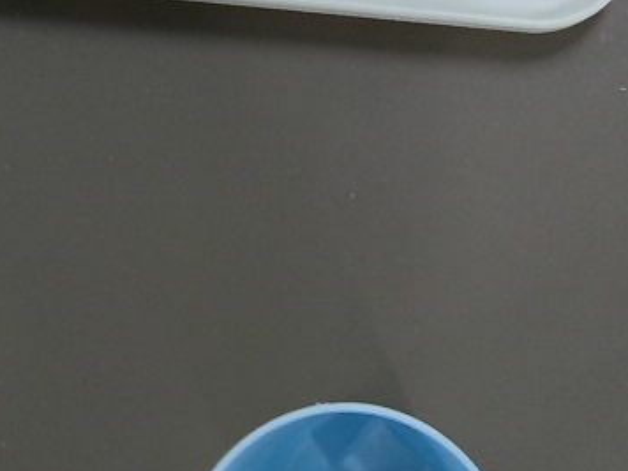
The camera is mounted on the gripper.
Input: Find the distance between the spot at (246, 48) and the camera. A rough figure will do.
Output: 0.29 metres
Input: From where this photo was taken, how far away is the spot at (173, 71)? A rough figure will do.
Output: 0.29 metres
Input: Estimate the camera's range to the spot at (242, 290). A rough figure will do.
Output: 0.28 metres
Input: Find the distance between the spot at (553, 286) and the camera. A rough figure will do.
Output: 0.27 metres
